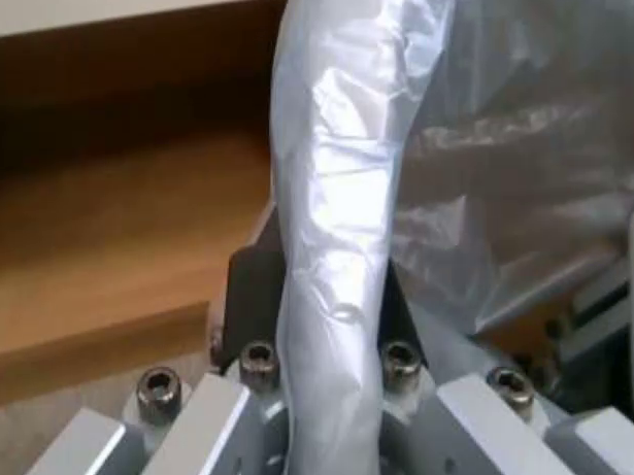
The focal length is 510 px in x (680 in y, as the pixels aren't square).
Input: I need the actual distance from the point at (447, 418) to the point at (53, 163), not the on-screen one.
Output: The distance is about 56.6 centimeters.
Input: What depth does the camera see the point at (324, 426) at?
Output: Roughly 9.3 centimeters from the viewpoint.
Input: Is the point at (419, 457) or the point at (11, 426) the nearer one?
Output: the point at (419, 457)
